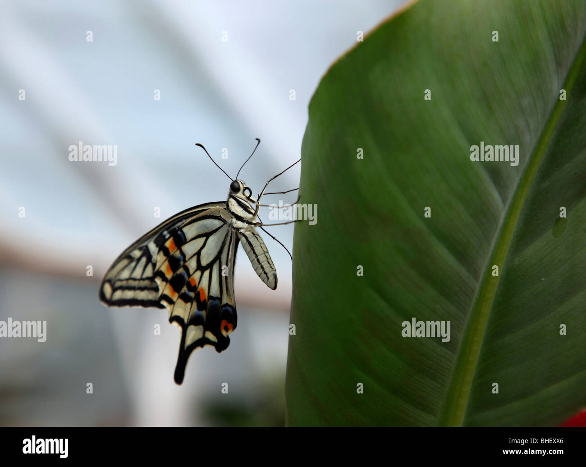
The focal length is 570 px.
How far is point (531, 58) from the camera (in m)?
0.095
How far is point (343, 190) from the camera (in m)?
0.101
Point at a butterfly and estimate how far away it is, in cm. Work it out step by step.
Location: (194, 266)
Edges: (157, 307), (300, 159)
Size in pixels = sqrt((300 - 157)**2 + (307 - 159)**2) = 206 px
Actual size ~ 5.8 cm
Distance = focal length * actual size / size in pixels = 570 * 5.8 / 206 = 16.0 cm
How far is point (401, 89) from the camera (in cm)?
9.5
